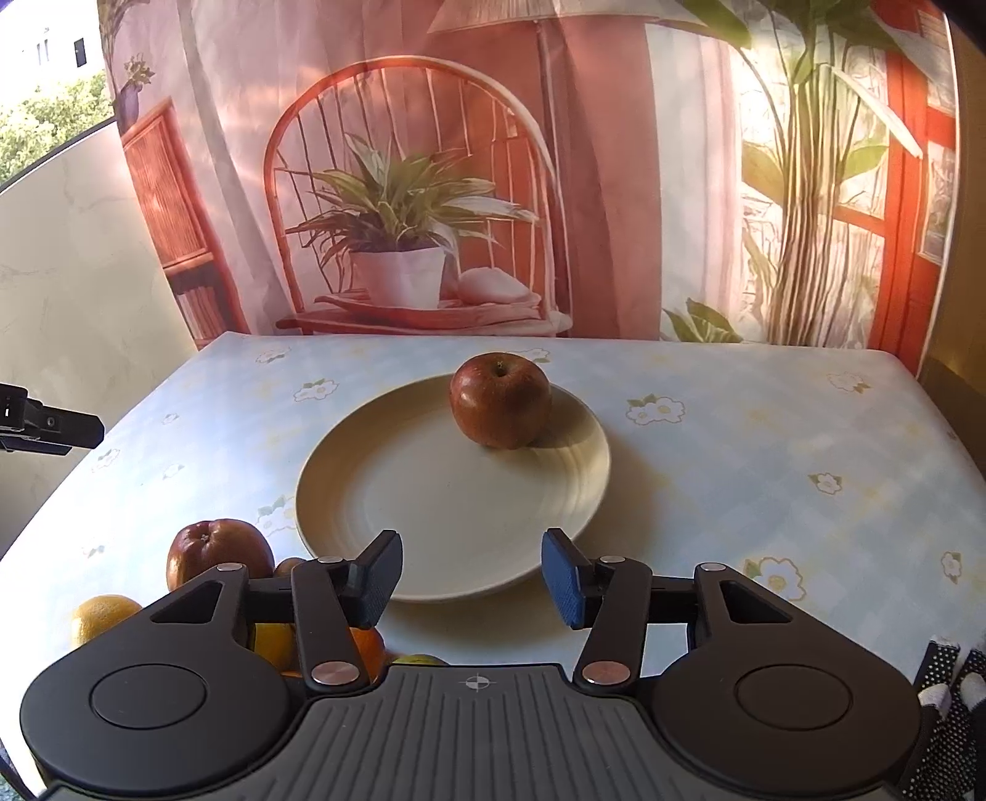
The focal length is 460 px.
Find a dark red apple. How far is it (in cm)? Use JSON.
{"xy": [498, 393], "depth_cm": 29.5}
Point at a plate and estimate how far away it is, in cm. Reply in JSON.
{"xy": [470, 510], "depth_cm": 28.9}
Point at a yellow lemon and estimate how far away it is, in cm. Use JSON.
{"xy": [100, 613], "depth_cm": 19.3}
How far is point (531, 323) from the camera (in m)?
0.585
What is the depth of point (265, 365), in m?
0.524
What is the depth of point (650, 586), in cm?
8.4
